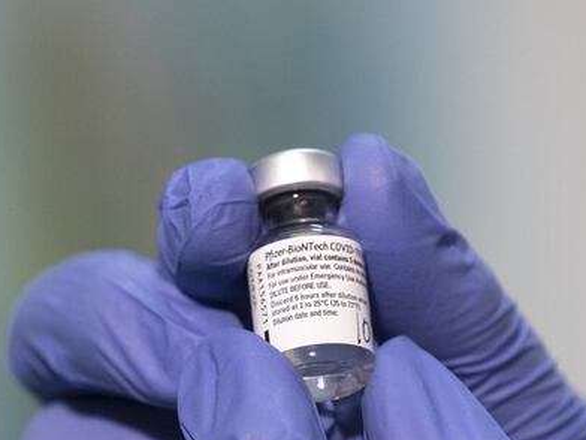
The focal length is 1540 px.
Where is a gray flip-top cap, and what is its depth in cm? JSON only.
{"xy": [296, 172], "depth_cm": 22.2}
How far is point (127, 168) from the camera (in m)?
0.321
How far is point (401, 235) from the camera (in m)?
0.230
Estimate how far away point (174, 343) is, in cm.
24.3
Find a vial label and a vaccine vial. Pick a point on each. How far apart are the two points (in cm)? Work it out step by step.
Vial label: pixel (310, 292), depth ≈ 21.0 cm
Vaccine vial: pixel (310, 276), depth ≈ 20.9 cm
Difference in the image plane ≈ 0.2 cm
Depth difference = 21.0 − 20.9 = 0.1 cm
Straight-line distance = √(difference in the image plane² + depth difference²) = √(0.2² + 0.1²) = 0.2 cm
